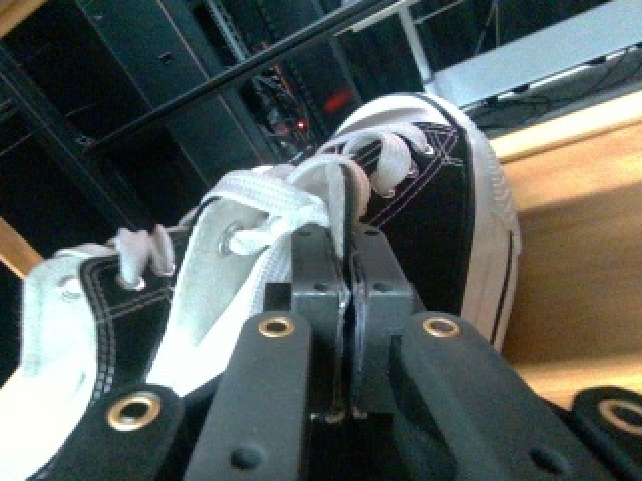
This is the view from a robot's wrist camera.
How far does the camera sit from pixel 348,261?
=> Around 9.3cm
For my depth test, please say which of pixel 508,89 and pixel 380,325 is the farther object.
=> Pixel 508,89
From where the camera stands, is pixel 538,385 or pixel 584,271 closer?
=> Pixel 538,385
